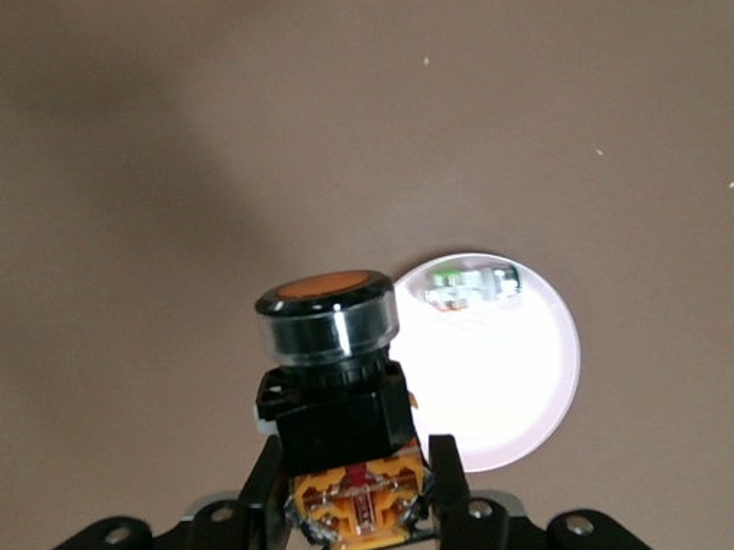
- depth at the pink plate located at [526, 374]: 18.9 inches
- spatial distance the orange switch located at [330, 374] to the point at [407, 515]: 1.6 inches
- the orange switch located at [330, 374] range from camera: 5.4 inches
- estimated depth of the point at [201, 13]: 17.3 inches
